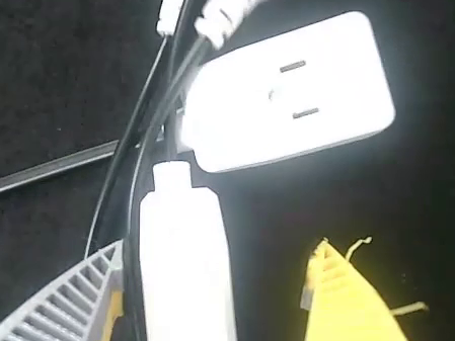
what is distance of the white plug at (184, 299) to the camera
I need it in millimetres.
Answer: The depth is 103 millimetres.
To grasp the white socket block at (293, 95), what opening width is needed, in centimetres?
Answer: My estimate is 2.9 centimetres.
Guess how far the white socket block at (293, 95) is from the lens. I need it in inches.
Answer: Roughly 4.5 inches.
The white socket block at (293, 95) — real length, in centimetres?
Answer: Somewhere around 5.0 centimetres.
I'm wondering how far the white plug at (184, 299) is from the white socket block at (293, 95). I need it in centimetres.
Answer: The distance is about 5.6 centimetres.
